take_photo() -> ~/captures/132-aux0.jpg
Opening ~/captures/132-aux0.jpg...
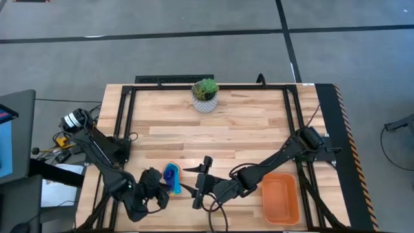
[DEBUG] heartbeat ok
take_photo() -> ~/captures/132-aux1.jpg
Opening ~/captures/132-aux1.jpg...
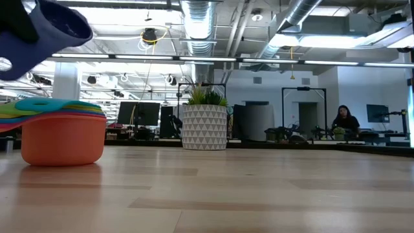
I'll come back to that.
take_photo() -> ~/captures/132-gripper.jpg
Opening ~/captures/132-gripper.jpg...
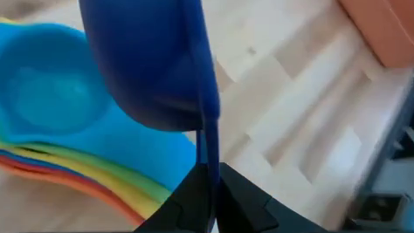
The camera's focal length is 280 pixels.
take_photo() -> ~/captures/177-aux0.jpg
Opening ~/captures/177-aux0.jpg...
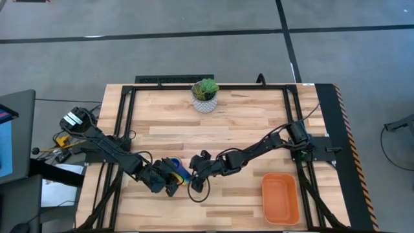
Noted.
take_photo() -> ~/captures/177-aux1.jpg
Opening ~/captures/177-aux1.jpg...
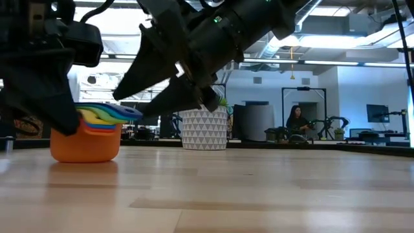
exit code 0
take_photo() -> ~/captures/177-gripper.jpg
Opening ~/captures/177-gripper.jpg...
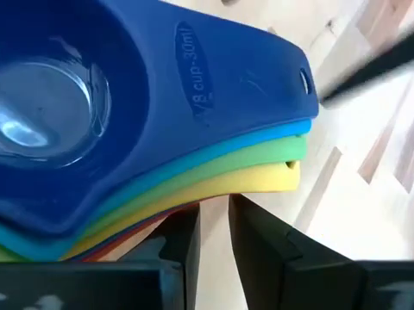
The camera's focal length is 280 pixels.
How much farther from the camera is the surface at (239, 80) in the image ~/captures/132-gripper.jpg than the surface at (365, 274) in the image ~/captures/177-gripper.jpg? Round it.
26 cm.

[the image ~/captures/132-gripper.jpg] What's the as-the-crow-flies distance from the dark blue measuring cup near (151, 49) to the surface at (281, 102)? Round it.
27 cm.

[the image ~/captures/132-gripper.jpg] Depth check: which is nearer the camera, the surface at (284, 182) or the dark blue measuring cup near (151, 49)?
The dark blue measuring cup near (151, 49).

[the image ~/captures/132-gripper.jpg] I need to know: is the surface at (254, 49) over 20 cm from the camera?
Yes.

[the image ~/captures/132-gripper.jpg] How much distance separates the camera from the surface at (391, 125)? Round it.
44 cm.

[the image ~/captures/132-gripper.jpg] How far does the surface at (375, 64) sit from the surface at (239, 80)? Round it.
29 cm.

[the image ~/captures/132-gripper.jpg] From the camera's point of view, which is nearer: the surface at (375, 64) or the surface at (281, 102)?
The surface at (281, 102).

